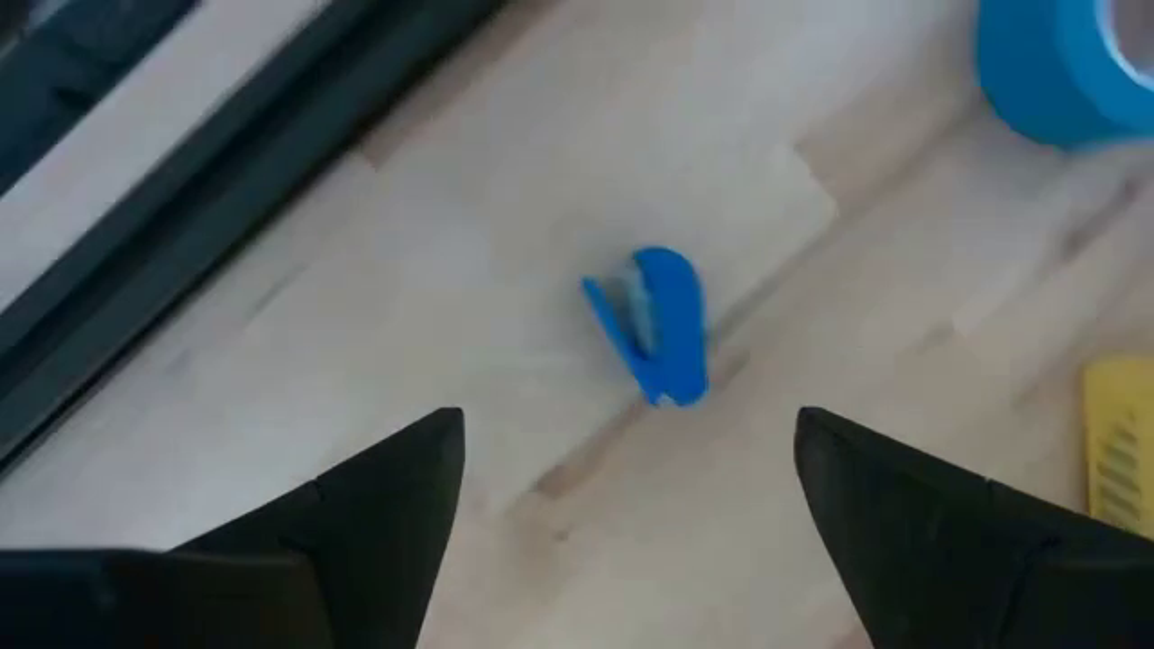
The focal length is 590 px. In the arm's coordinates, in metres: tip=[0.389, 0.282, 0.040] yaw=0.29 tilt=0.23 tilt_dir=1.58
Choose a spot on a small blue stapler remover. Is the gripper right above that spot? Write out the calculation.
Small blue stapler remover: pixel (650, 325)
Spot straight below the gripper: (608, 380)
Offset right in the image ~ 0.009 m
Offset up in the image ~ 0.016 m
Image right, in the arm's axes = (cos(yaw), sin(yaw)) = (cos(0.29), sin(0.29)) = (0.958, 0.286)
Image up, in the arm's axes = (-sin(yaw), cos(yaw)) = (-0.286, 0.958)
Move = offset right * image right + offset up * image up = 0.009 * (0.958, 0.286) + 0.016 * (-0.286, 0.958) = (0.004, 0.018) m
New position = tip + move = (0.389, 0.282) + (0.004, 0.018) = (0.393, 0.300) m
Distance to move = sqrt(0.004**2 + 0.018**2) = 0.018 m
Lined up (within 0.02 m)? 0.018 < 0.02, so yes
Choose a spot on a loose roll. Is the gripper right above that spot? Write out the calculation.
Loose roll: pixel (1068, 74)
Spot straight below the gripper: (608, 380)
Offset right in the image ~ 0.103 m
Offset up in the image ~ 0.074 m
Image right, in the arm's axes = (cos(yaw), sin(yaw)) = (cos(0.29), sin(0.29)) = (0.958, 0.286)
Image up, in the arm's axes = (-sin(yaw), cos(yaw)) = (-0.286, 0.958)
Move = offset right * image right + offset up * image up = 0.103 * (0.958, 0.286) + 0.074 * (-0.286, 0.958) = (0.078, 0.100) m
New position = tip + move = (0.389, 0.282) + (0.078, 0.100) = (0.467, 0.382) m
Distance to move = sqrt(0.078**2 + 0.100**2) = 0.127 m
Lined up (within 0.02 m)? 0.127 >= 0.02, so no
